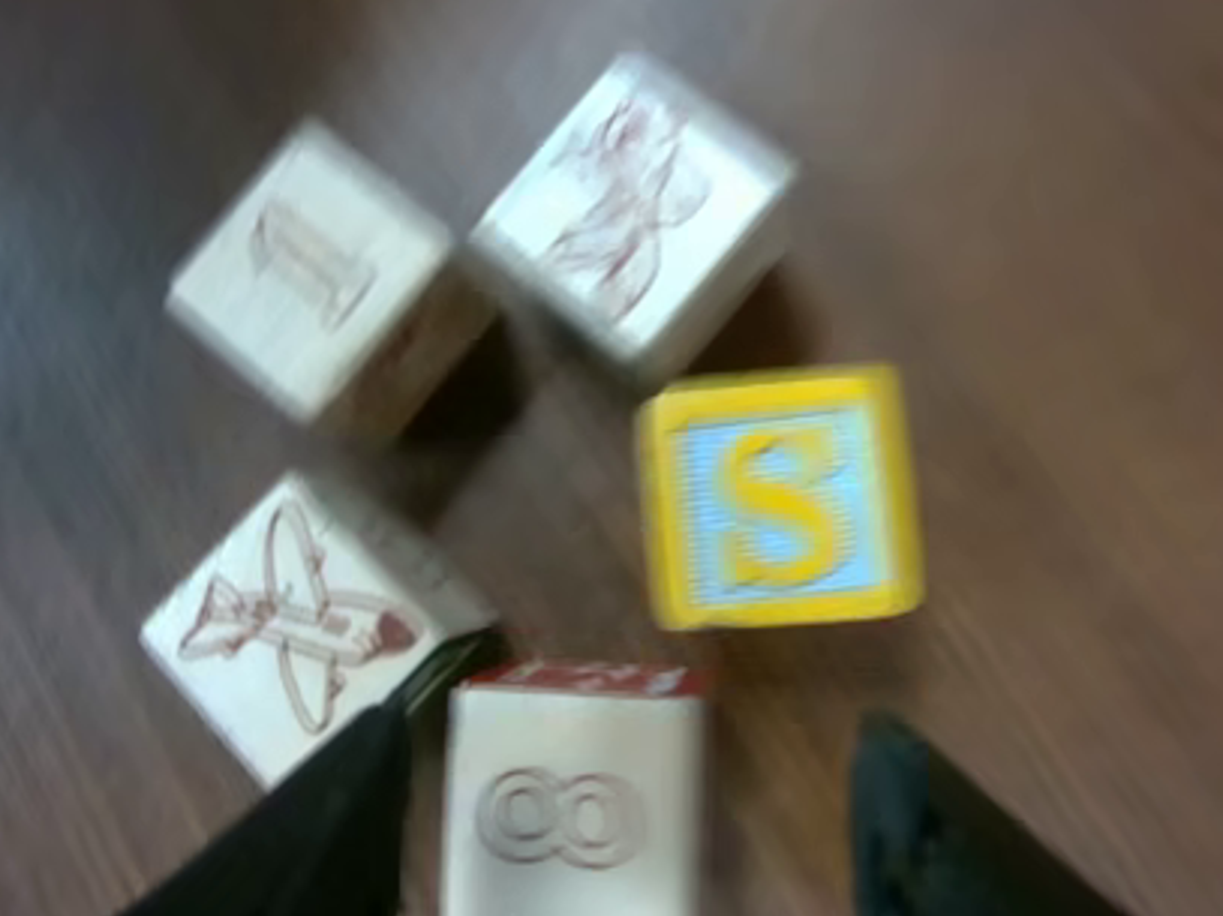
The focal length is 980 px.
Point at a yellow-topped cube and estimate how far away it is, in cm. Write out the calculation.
Position in the image: (782, 539)
Edge pixels: (647, 510), (910, 488)
Size in pixels = sqrt((910 - 647)**2 + (510 - 488)**2) = 264 px
True size ~ 3.2 cm
Depth = focal length * true size / size in pixels = 980 * 3.2 / 264 = 11.9 cm
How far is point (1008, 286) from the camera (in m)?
0.15
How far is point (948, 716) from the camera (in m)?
0.14
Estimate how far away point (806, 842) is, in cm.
14.2
